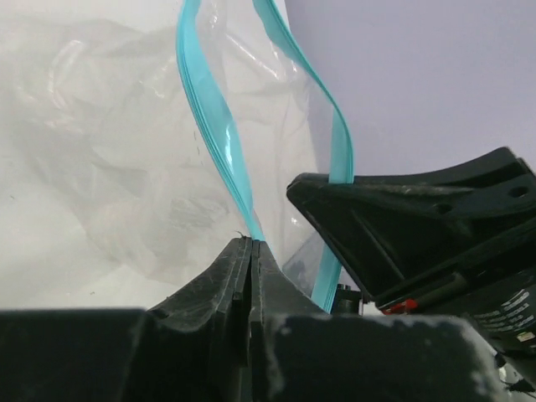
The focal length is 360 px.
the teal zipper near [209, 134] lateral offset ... Left: 1 in.
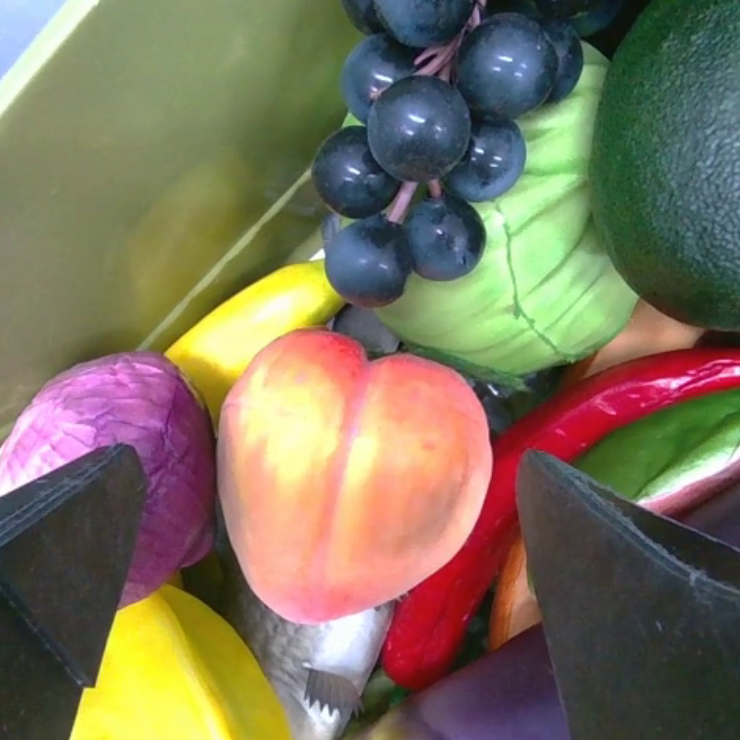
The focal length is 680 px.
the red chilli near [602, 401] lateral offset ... Right: 3 in.
